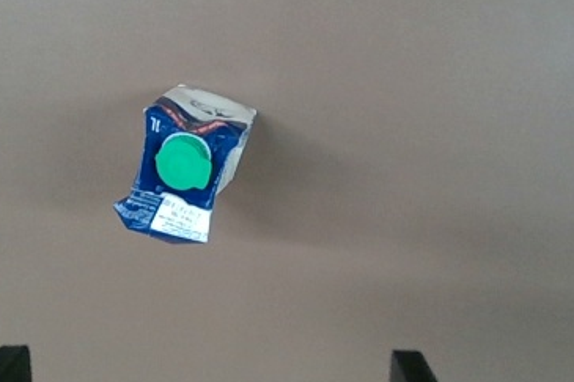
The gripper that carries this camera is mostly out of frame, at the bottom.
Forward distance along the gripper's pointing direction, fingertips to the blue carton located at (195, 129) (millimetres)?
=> 224 mm
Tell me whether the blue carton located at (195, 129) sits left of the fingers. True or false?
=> true
